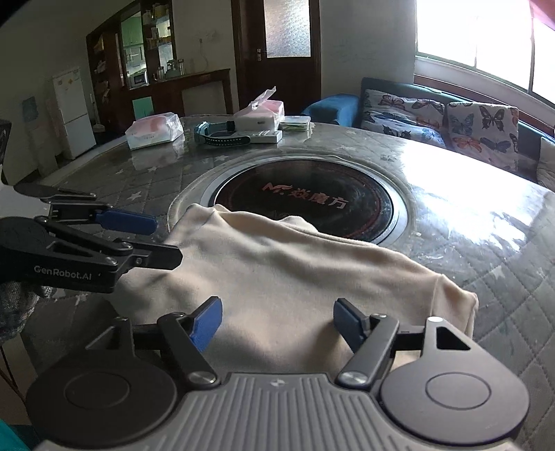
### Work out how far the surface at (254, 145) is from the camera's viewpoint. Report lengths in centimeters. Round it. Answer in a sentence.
The camera sees the surface at (254, 145) at a depth of 47 cm.

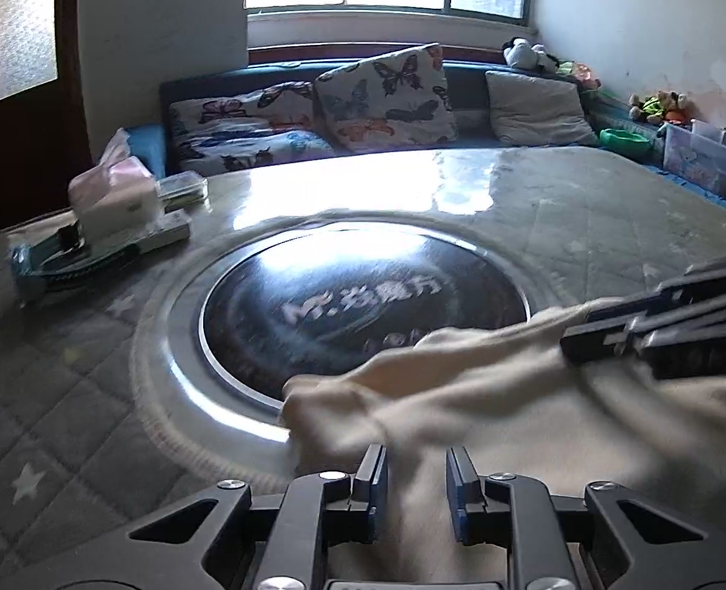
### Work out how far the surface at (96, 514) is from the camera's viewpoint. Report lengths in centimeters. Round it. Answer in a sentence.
The camera sees the surface at (96, 514) at a depth of 17 cm.

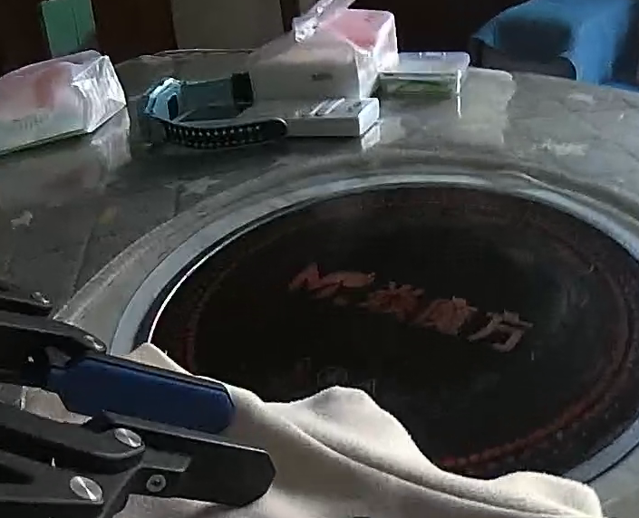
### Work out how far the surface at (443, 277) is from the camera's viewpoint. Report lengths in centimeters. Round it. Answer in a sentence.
The camera sees the surface at (443, 277) at a depth of 31 cm.

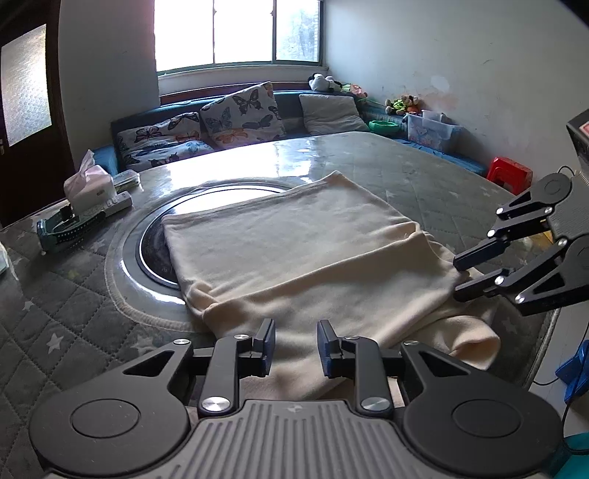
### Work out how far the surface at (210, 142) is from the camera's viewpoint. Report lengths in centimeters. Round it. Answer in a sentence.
The camera sees the surface at (210, 142) at a depth of 181 cm.

